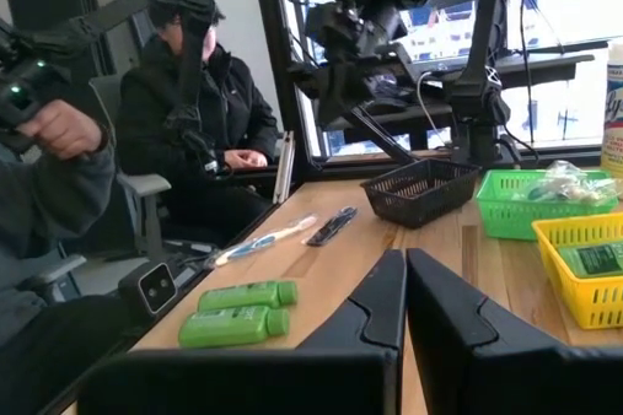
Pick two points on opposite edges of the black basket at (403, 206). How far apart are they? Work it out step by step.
Real span: about 17.1 cm
Edges: (374, 211), (478, 170)
Span in the image = sqrt((478 - 374)^2 + (211 - 170)^2) = 112 px
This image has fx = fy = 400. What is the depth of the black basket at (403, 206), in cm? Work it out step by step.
Depth = focal length * real span / span in the image = 400 * 17.1 / 112 = 61.1 cm
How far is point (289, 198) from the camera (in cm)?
76.4
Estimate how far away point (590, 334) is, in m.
0.34
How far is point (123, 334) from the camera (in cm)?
40.6
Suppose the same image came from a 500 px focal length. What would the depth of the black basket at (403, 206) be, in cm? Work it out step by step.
Depth = focal length * real span / span in the image = 500 * 17.1 / 112 = 76.3 cm
